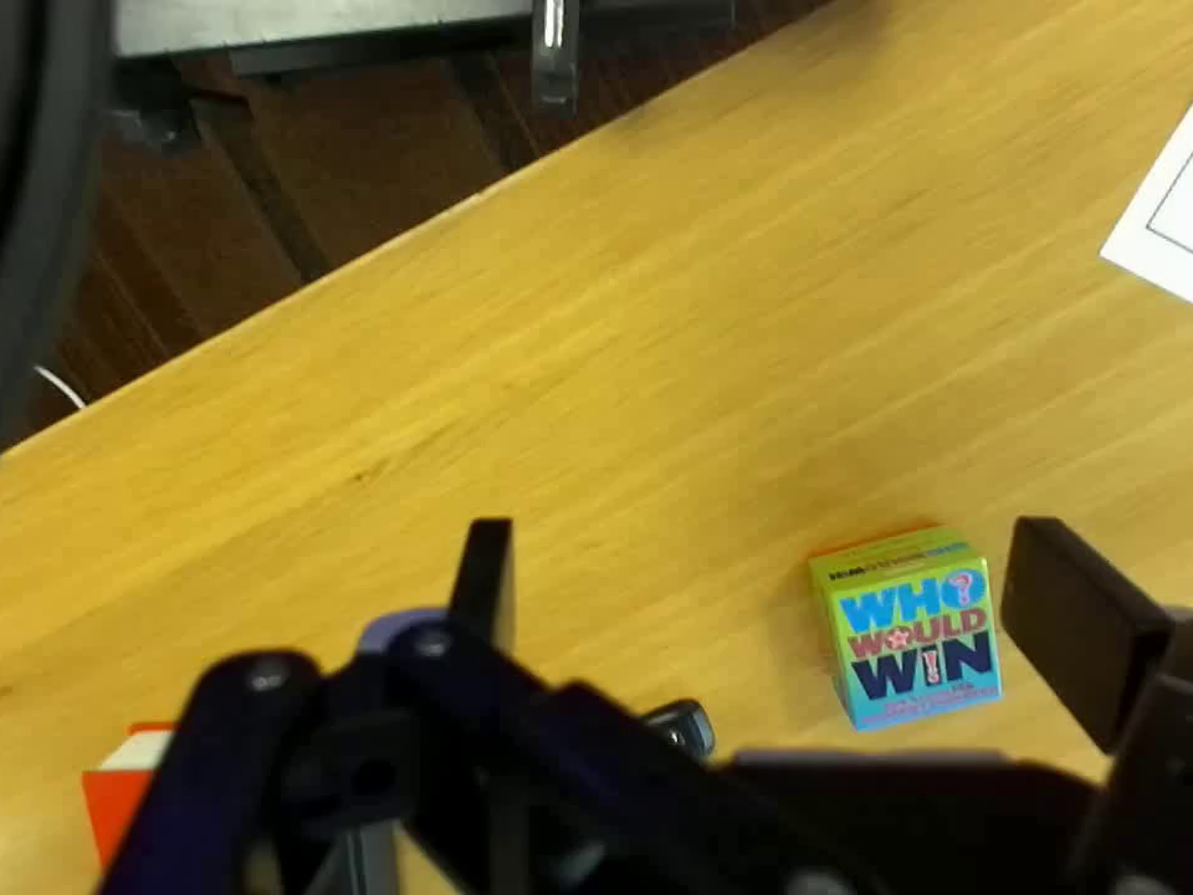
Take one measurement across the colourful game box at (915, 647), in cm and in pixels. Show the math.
Physical span ≈ 10.4 cm
Edges: (891, 537), (931, 715)
Span in pixels = √((931 - 891)² + (715 - 537)²) = 182 px
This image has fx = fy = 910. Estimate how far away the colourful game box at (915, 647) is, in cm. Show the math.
Depth = focal length × physical span / span in pixels = 910 × 10.4 / 182 = 52.0 cm
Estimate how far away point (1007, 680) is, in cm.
58.5
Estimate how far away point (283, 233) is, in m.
1.209
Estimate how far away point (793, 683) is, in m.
0.580
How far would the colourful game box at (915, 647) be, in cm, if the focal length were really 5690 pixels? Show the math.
Depth = focal length × physical span / span in pixels = 5690 × 10.4 / 182 = 325.1 cm
